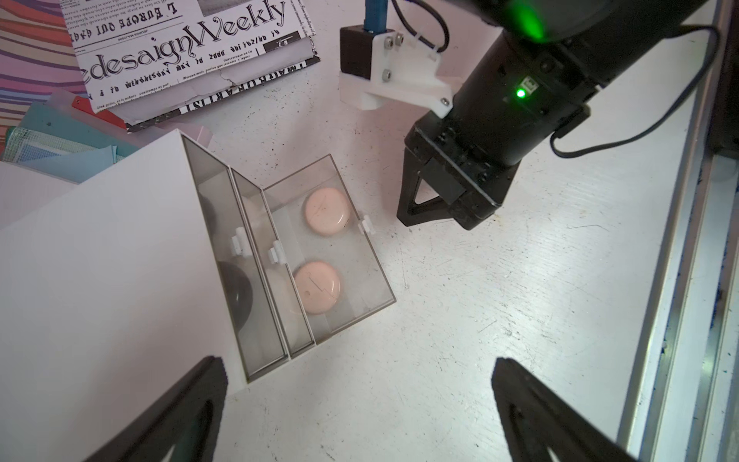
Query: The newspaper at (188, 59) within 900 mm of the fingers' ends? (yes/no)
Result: yes
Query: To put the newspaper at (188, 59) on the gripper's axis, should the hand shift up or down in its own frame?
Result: up
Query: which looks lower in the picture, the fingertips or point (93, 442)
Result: point (93, 442)
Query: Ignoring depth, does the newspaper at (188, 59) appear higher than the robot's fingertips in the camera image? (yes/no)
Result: yes
